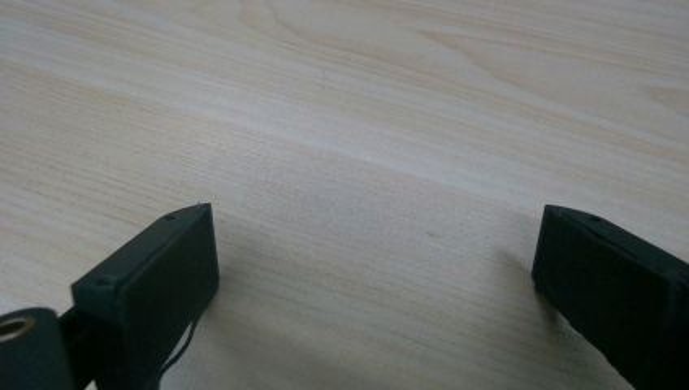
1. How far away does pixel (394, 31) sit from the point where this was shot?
0.148 metres.
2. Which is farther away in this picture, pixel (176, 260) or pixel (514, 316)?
Pixel (514, 316).
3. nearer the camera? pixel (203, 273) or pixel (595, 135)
Pixel (203, 273).
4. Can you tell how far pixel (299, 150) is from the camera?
0.119 metres.
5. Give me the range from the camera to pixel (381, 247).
0.103 metres.
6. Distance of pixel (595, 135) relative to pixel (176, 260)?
0.137 metres.
